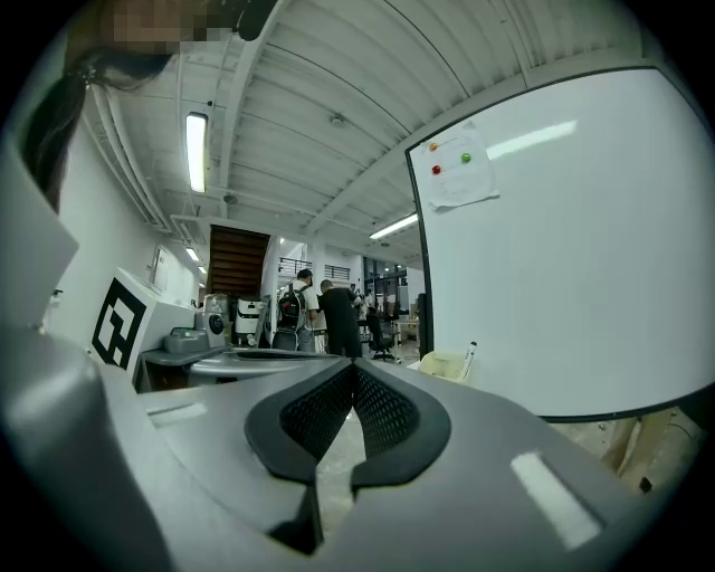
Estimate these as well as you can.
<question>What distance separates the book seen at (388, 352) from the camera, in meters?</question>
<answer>Not in view</answer>
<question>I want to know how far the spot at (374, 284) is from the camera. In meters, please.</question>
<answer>3.56 metres</answer>
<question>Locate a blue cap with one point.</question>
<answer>No blue cap in this image</answer>
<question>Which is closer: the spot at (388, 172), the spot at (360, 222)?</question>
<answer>The spot at (388, 172)</answer>
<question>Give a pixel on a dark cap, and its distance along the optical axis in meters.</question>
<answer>(474, 344), 0.32 metres</answer>
